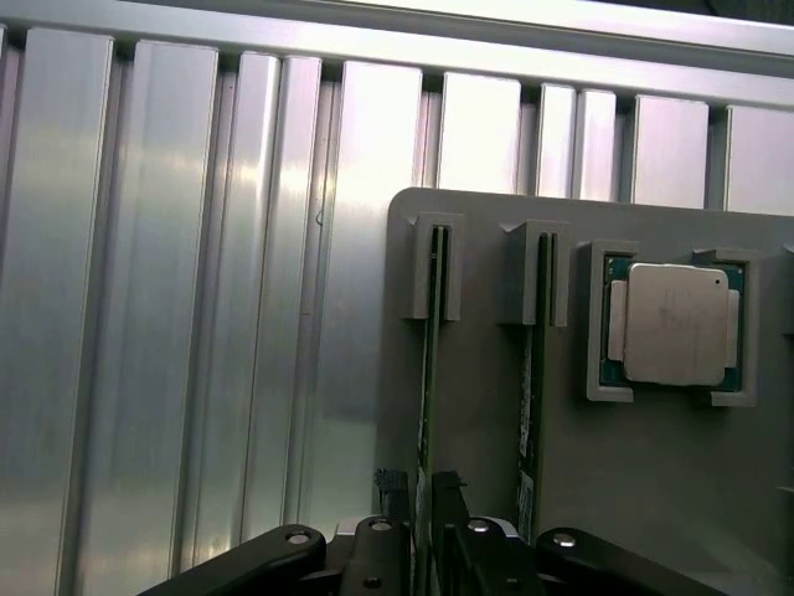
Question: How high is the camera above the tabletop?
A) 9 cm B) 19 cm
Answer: B

